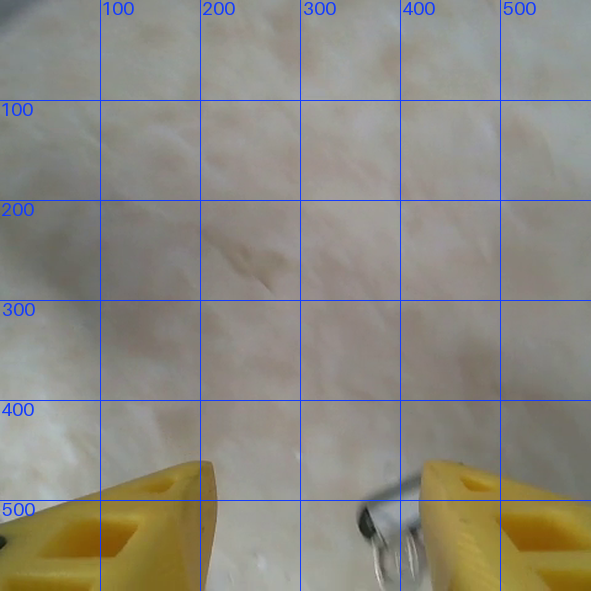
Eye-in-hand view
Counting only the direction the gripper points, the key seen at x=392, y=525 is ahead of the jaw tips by 9.6 cm.
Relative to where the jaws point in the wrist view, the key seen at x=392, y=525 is 12.9 cm down.
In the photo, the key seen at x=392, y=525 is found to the right of the gripper.
